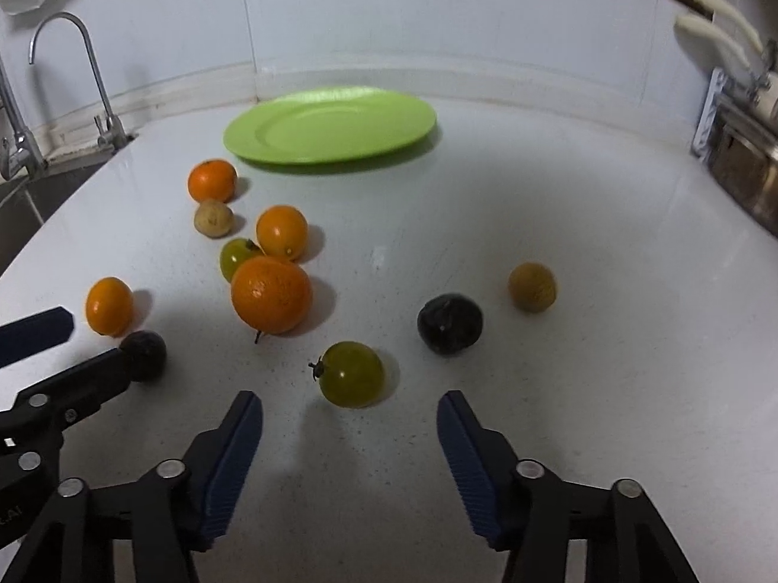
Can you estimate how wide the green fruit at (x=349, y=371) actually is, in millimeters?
27mm
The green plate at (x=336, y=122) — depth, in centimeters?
Maybe 36.5cm.
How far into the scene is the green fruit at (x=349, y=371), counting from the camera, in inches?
5.6in.
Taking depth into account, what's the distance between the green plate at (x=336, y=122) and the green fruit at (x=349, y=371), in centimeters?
Roughly 31.4cm in a straight line.
